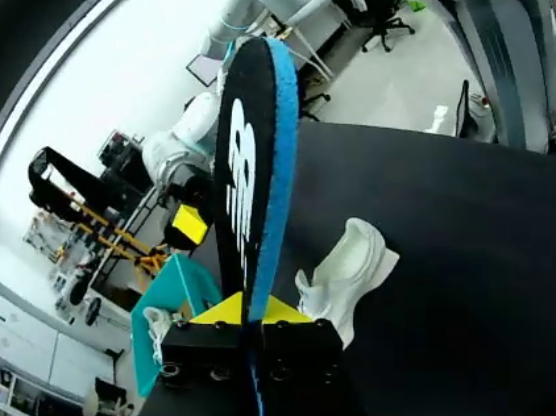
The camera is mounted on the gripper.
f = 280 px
the shoe at x=349, y=274 or point x=25, y=220 in front - The shoe at x=349, y=274
the shoe at x=349, y=274 distance from point x=25, y=220 - 372.4 cm
3D dist point x=48, y=11 to point x=44, y=141 - 150.5 cm
point x=44, y=141 vs point x=322, y=219 depth delta - 158.1 cm
range to point x=196, y=307 - 61.3 cm
measured distance point x=196, y=307 to point x=322, y=219 - 37.3 cm
point x=257, y=216 depth - 8.6 cm
